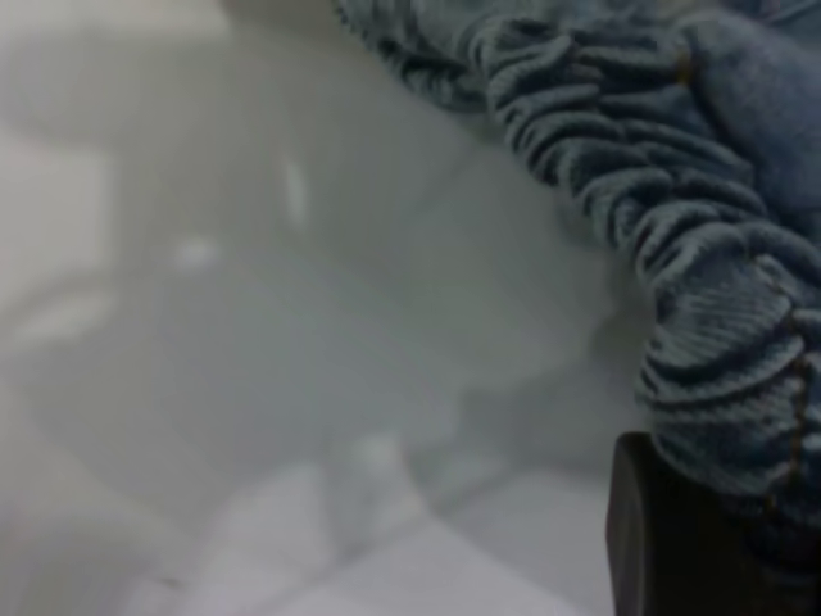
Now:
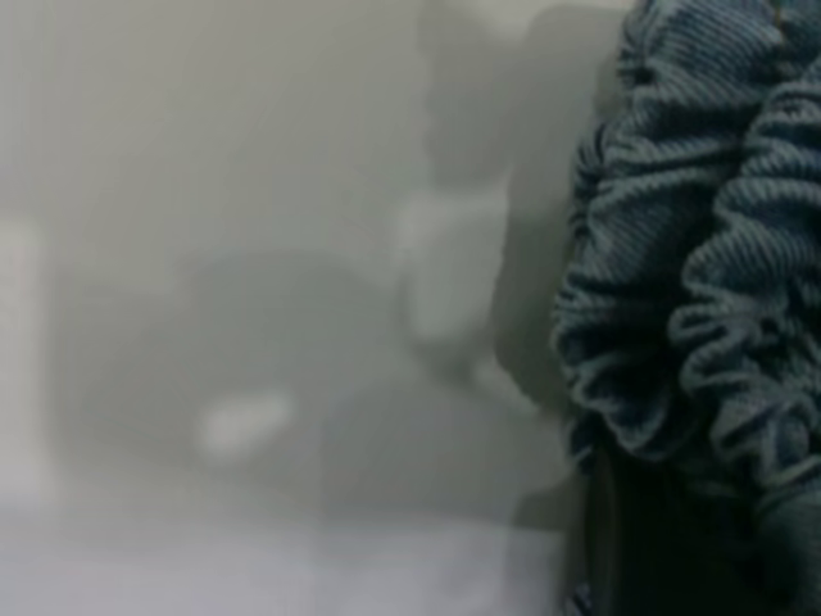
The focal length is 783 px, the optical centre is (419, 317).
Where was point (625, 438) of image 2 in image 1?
moved
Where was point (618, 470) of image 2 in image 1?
on the gripper
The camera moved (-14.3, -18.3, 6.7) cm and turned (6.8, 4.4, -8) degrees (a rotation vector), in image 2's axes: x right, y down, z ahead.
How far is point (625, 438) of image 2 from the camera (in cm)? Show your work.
In image 1: it moved, so can't triangulate
Depth by eye ≈ 11.0 cm
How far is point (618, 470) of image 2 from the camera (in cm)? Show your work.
In image 1: it moves with the camera, so can't triangulate
Depth by eye ≈ 11.4 cm
